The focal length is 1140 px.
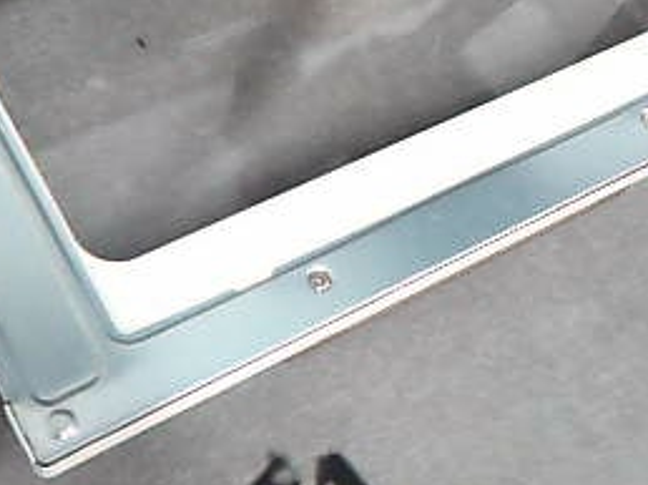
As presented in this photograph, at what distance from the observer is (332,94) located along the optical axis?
373 millimetres

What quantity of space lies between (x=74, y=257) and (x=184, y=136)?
0.265 feet

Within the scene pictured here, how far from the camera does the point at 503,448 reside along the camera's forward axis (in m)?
0.337

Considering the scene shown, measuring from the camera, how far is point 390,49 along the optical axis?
1.263 feet

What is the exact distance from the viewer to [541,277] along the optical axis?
1.193 feet

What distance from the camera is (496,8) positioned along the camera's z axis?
0.403 m

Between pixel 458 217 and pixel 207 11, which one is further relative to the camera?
pixel 207 11

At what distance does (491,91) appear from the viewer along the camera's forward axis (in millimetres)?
388

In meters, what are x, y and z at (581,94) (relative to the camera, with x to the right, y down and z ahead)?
(0.078, -0.045, 0.348)

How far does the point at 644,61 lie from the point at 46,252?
195 mm

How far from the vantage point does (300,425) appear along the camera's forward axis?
0.325 m

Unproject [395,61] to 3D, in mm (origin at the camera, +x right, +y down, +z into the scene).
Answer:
(24, -61, 384)

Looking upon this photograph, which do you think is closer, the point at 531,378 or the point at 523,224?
the point at 523,224

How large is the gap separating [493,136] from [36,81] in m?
0.141

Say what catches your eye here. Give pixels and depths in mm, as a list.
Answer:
- lowered door (18,267): 279 mm

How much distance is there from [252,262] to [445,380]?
79mm

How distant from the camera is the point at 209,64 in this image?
1.202ft
